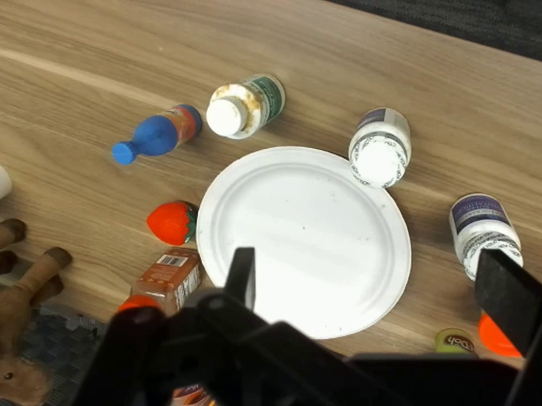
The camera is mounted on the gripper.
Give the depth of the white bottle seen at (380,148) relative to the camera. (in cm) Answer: Looks like 28.3 centimeters.
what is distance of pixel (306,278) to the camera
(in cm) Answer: It's roughly 44.6 centimeters from the lens.
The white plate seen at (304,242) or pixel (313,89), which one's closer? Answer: Pixel (313,89).
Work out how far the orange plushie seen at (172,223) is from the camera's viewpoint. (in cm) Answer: 42.2 centimeters from the camera.
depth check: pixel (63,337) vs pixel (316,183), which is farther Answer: It would be pixel (63,337).
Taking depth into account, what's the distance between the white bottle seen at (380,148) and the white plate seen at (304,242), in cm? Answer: They're about 17.1 centimeters apart.
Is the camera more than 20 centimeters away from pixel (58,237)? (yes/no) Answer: Yes
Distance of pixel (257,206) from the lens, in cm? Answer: Roughly 42.4 centimeters from the viewpoint.
